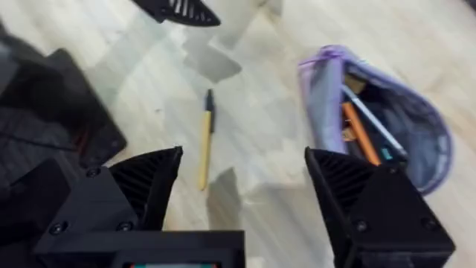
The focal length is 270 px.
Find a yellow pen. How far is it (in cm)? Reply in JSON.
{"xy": [206, 141], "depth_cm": 39.7}
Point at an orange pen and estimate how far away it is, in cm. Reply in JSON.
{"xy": [358, 132], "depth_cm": 34.5}
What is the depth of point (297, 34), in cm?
40.8
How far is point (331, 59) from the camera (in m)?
0.310
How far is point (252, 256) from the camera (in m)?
0.373
